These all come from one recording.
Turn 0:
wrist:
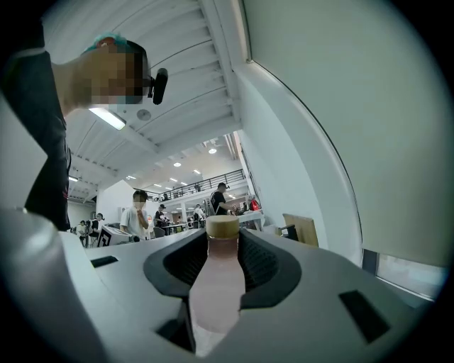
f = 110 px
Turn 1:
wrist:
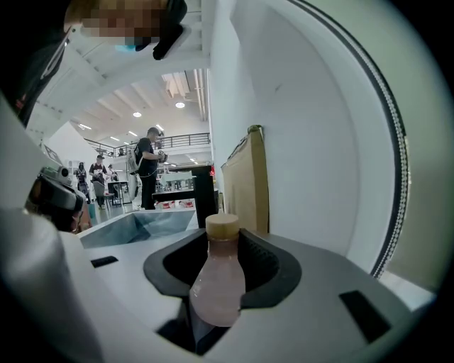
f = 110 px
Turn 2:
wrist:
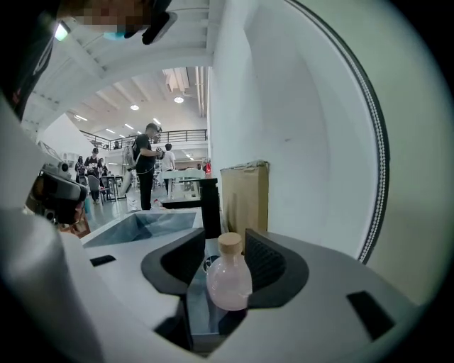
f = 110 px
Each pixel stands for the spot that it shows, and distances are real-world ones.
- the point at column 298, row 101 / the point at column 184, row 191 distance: 5.5ft.
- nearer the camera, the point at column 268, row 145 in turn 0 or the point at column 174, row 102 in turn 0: The point at column 268, row 145 in turn 0.
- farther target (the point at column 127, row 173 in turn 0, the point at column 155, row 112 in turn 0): The point at column 127, row 173 in turn 0.
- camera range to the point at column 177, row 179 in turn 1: 4.6ft.
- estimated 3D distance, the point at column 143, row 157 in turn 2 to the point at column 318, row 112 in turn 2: 6.1ft.
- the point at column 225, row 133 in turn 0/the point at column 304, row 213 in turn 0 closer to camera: The point at column 304, row 213 in turn 0.
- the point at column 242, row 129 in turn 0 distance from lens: 7.1ft.
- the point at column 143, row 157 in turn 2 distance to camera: 4.4ft.
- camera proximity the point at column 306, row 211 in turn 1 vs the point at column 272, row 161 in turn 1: The point at column 306, row 211 in turn 1.
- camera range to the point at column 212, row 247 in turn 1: 0.3ft.
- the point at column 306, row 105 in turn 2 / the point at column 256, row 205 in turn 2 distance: 0.5ft.
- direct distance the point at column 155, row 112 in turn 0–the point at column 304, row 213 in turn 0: 7.9ft.
